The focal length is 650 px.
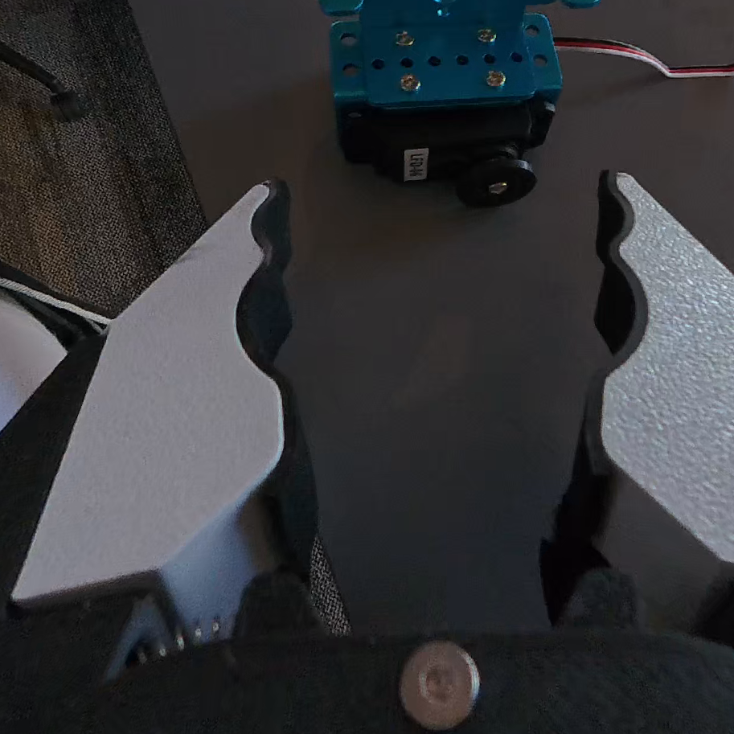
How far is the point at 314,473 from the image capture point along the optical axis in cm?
15.4

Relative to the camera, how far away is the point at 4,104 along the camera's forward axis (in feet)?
4.628

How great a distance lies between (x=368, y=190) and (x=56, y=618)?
127 mm

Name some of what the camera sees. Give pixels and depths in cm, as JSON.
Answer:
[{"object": "blue bracket assembly", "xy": [452, 14], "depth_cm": 14.6}, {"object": "black servo", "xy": [444, 151], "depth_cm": 15.6}]

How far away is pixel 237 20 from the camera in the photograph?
187 millimetres

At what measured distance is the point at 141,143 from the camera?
4.509 ft

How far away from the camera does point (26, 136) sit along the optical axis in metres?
1.389

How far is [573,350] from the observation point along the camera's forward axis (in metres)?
0.158

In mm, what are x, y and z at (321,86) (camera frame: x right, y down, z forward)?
(-13, -83, 180)

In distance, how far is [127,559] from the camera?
0.236ft

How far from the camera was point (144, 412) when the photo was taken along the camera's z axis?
0.085 metres

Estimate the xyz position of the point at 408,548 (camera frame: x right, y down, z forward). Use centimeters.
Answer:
(1.1, 3.6, 15.0)
